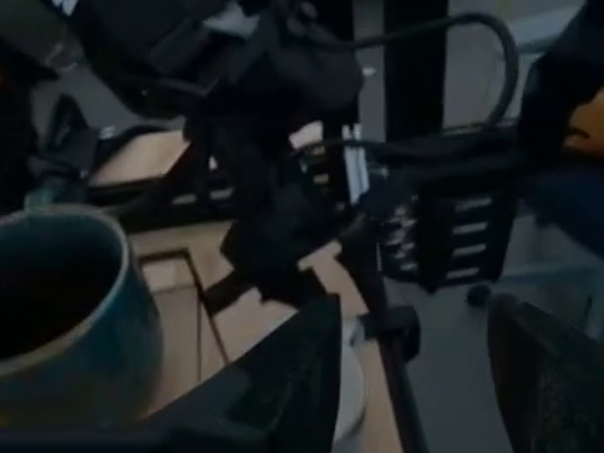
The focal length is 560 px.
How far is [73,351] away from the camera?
10.15 inches

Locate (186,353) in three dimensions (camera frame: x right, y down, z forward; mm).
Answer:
(-72, 81, 369)

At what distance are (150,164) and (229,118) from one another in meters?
0.388

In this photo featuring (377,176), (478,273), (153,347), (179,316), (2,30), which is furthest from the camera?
(2,30)

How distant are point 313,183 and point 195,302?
0.118 metres

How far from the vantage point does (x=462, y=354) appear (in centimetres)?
145.3

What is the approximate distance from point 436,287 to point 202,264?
0.346m

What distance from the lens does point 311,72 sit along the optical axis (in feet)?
1.195

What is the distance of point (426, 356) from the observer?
146.5cm

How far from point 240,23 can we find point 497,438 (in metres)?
1.209

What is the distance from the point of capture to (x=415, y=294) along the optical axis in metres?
1.616

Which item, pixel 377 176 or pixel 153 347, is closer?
pixel 153 347

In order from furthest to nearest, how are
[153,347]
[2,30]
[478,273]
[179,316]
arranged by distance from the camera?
[2,30], [478,273], [179,316], [153,347]

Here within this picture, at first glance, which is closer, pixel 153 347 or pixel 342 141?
pixel 153 347

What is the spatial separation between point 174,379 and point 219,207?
0.324m

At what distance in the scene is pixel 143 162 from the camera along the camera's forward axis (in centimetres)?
76.2

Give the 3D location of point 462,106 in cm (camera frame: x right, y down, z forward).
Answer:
(56.6, -42.2, 192.4)

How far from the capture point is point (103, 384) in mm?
281

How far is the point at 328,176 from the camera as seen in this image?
0.674 m

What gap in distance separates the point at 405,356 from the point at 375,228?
19.4 cm

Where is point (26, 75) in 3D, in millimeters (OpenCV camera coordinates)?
(-1192, -662, 2619)

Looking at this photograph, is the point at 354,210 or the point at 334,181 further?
the point at 334,181

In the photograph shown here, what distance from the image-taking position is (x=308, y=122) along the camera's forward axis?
38.5cm
